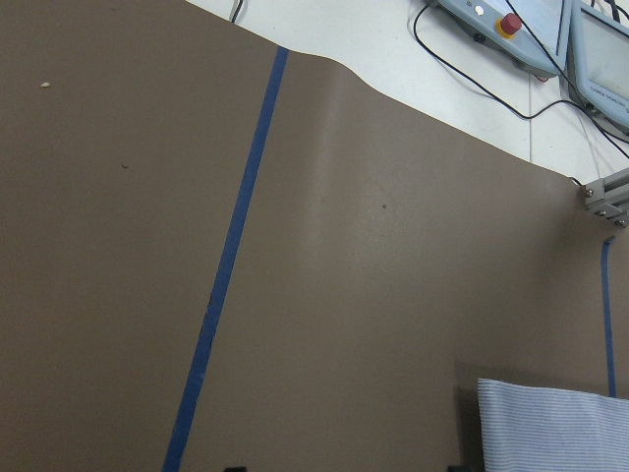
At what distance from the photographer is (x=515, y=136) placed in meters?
0.671

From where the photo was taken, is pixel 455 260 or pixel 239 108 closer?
pixel 239 108

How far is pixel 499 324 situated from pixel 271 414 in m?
0.227

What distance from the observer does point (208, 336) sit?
0.308m

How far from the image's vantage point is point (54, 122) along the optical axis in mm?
309

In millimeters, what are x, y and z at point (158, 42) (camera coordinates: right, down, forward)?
(-123, -154, 358)

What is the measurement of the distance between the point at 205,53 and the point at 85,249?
0.611 ft

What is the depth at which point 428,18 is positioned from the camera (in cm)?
66.9

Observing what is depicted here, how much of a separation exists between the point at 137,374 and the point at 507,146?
580mm

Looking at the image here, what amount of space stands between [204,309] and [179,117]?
147 mm

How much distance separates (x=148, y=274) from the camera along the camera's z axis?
30.4cm

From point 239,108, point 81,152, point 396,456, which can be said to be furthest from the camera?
point 239,108

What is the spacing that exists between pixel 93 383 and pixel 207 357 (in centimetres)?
6.9

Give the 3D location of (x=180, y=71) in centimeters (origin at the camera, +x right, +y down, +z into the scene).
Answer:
(-10.6, -13.1, 35.9)

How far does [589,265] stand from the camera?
0.488 metres

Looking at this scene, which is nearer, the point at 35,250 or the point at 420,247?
the point at 35,250

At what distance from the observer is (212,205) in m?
0.337

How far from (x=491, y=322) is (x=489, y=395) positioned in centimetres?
7.0

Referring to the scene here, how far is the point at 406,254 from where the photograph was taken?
1.298ft

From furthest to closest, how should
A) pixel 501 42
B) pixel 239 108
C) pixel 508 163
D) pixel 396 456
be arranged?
pixel 501 42 → pixel 508 163 → pixel 239 108 → pixel 396 456

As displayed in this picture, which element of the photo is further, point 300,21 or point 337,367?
point 300,21

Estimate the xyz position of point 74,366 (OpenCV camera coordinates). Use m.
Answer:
(-0.144, 0.076, 0.272)

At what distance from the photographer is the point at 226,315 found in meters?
0.317
